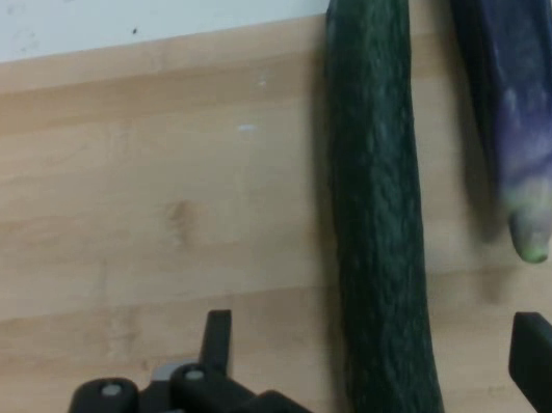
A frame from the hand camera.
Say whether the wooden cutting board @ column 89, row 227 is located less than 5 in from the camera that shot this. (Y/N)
N

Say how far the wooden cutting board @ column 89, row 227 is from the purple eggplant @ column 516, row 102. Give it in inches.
It comes to 7.4 in.

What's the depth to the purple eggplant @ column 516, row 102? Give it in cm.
Close to 25.1 cm.

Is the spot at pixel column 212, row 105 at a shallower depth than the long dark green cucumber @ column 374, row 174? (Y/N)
N

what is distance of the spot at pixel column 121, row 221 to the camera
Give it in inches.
Roughly 11.2 in from the viewpoint.

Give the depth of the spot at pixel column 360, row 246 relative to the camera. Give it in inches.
Maybe 9.3 in.

